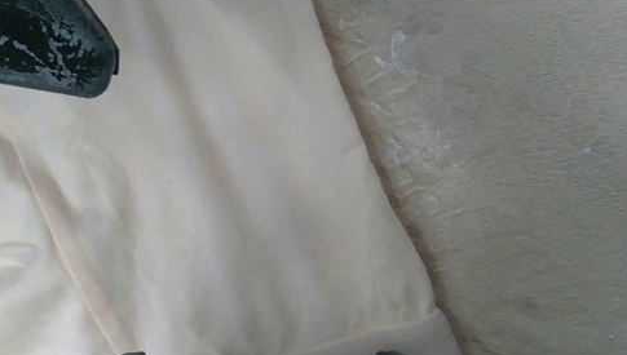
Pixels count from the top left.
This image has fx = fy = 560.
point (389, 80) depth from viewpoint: 0.148 metres.
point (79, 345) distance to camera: 0.182 metres.
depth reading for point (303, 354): 0.159 metres.
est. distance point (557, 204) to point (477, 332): 0.037 metres.
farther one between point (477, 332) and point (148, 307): Point (148, 307).
